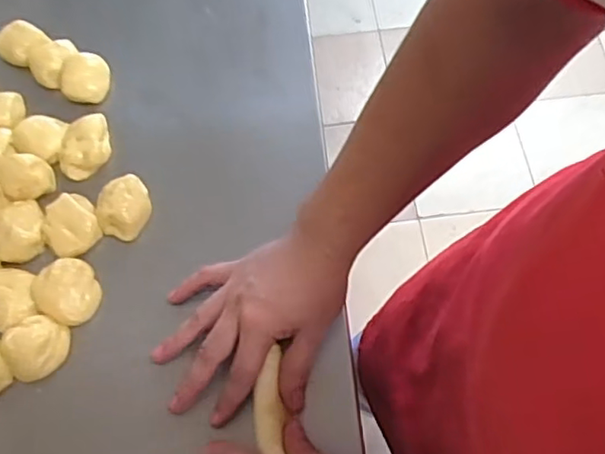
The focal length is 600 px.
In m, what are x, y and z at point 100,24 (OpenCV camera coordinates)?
(-0.219, -0.219, 0.647)

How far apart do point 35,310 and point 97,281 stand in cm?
5.6

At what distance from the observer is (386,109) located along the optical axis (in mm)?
391

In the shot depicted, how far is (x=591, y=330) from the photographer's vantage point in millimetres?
269

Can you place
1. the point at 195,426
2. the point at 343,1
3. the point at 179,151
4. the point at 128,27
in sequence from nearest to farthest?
the point at 195,426 < the point at 179,151 < the point at 128,27 < the point at 343,1

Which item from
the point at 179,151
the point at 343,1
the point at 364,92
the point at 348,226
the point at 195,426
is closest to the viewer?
the point at 348,226

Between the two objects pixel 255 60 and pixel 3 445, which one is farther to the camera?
pixel 255 60

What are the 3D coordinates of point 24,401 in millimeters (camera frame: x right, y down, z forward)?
(-232, 145, 499)

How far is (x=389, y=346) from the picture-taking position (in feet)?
1.983

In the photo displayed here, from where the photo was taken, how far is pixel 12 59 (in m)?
0.638

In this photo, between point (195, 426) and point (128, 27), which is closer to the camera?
point (195, 426)

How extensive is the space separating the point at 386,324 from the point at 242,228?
7.80 inches

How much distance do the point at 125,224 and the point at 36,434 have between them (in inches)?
7.41

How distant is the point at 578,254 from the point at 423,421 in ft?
0.825

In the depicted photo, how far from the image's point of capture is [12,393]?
0.499m

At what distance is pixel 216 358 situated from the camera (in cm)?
47.5

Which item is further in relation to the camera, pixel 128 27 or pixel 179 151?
pixel 128 27

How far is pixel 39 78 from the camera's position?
60.8 centimetres

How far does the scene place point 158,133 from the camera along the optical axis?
59.1cm

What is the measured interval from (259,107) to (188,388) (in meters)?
0.290

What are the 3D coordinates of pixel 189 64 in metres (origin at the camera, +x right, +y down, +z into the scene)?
(-0.122, -0.175, 0.644)

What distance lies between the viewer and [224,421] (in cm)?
46.9

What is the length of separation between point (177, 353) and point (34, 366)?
115mm
